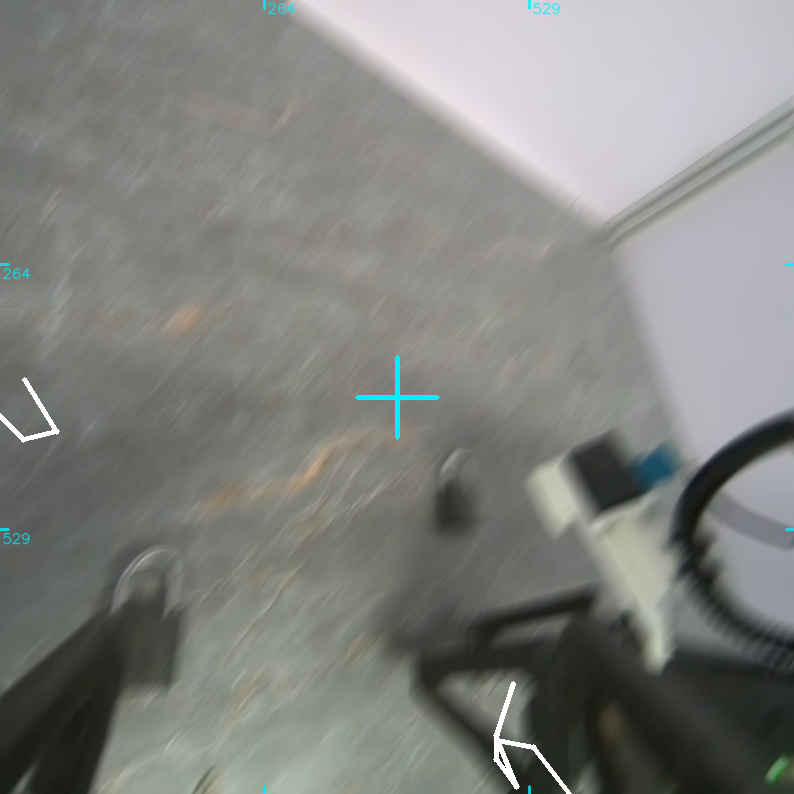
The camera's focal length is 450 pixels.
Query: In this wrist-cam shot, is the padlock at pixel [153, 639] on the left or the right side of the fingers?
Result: left
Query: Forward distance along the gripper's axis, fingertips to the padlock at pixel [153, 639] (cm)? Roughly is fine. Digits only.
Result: 7
